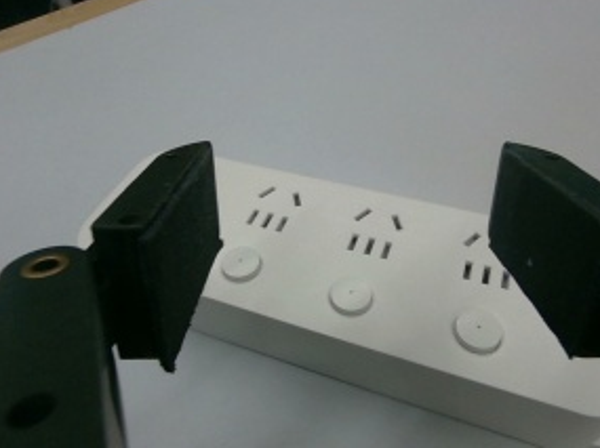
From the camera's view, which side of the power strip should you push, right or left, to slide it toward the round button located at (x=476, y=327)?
left
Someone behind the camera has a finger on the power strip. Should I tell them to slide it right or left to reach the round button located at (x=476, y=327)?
right
